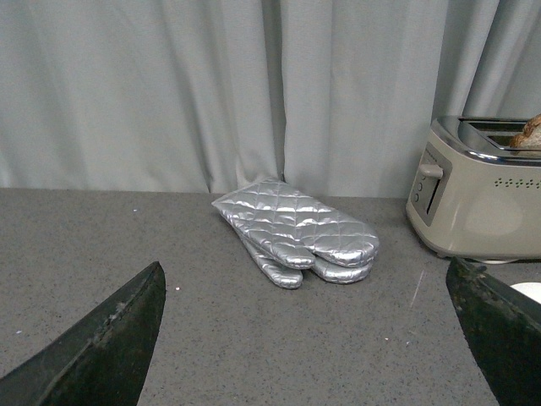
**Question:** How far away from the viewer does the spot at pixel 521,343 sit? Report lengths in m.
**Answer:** 0.072

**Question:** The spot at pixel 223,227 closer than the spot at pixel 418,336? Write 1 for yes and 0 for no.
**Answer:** 0

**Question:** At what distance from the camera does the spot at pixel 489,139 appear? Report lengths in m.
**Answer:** 0.475

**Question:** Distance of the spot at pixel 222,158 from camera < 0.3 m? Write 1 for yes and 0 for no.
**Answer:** 0

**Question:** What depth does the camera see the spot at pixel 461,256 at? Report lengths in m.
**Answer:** 0.522

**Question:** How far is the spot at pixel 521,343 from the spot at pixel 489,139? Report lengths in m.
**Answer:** 0.494

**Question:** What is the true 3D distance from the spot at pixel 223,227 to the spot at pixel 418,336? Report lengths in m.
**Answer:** 0.344

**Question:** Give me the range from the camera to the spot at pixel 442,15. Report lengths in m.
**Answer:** 0.501

